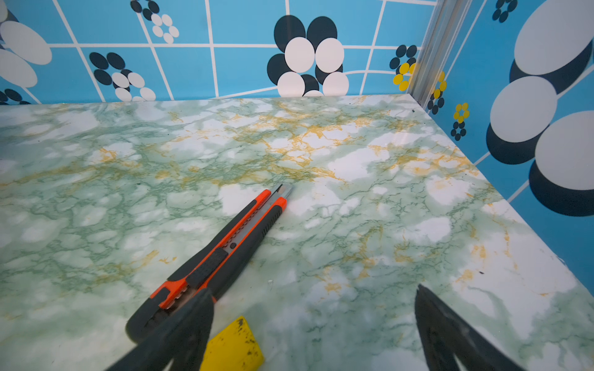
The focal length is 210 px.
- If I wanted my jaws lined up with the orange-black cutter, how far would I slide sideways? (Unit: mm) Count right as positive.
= -76
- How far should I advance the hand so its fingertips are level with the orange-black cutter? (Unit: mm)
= 54
